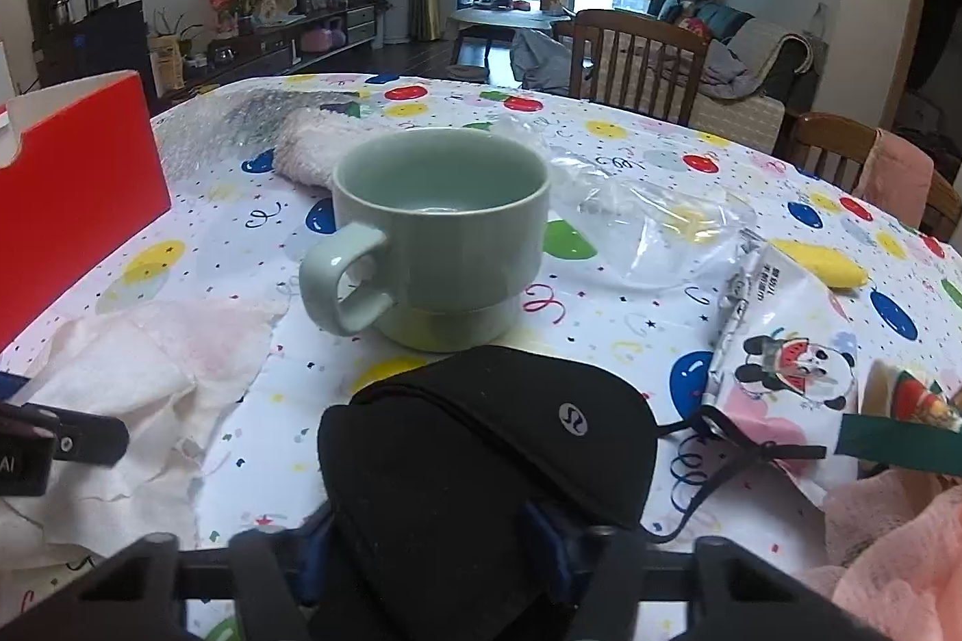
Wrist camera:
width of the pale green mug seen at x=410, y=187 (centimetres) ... 8
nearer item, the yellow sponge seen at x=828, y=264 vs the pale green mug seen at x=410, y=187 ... pale green mug
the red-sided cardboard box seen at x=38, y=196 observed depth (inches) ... 8
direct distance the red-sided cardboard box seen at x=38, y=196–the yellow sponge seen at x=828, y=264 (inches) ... 19
